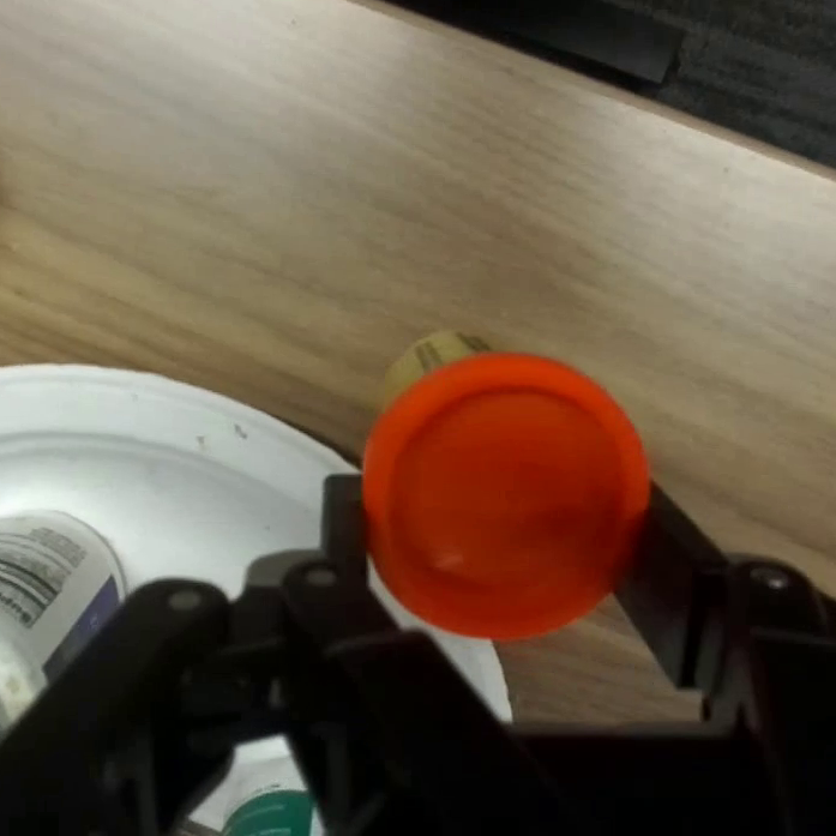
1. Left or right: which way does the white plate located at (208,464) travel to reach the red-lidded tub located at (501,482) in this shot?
right
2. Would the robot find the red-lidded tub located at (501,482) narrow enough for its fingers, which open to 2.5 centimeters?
Nope
